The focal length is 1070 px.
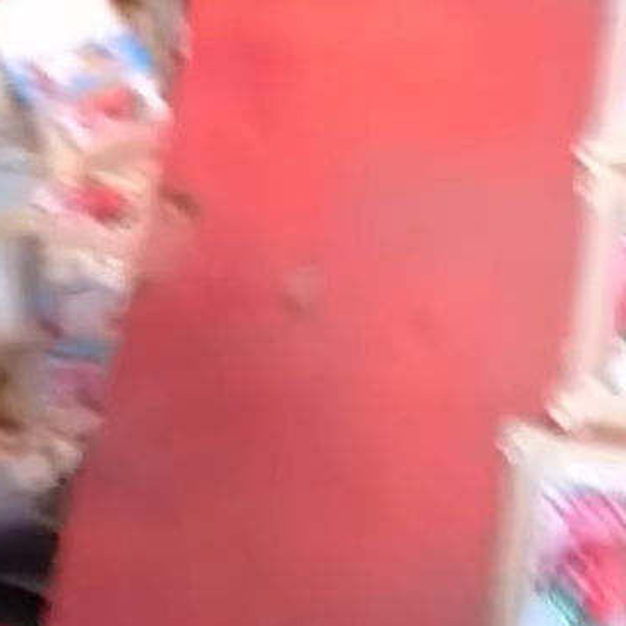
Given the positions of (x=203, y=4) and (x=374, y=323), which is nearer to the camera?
(x=374, y=323)

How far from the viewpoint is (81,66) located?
62.9 centimetres

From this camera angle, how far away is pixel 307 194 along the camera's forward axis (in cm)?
32.6

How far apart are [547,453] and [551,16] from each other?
0.483ft

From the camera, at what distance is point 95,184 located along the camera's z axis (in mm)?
598

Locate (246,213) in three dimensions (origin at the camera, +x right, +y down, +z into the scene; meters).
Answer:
(-0.019, -0.030, 0.323)

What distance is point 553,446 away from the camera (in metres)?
0.29

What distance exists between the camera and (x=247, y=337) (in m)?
0.31

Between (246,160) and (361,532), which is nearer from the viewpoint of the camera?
(361,532)

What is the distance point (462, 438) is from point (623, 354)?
51 millimetres

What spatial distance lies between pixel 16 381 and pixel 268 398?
345mm

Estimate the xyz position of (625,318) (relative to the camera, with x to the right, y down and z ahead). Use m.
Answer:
(0.088, 0.001, 0.294)

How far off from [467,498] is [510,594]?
0.03 metres

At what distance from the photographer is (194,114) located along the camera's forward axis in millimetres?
328

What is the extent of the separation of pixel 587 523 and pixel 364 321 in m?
0.09

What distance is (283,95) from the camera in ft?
1.10

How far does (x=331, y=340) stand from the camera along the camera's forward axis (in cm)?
30.7

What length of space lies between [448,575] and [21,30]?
0.48 metres

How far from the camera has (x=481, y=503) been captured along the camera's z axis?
0.28 meters

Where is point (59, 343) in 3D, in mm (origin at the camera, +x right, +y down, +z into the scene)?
(-137, 17, 601)
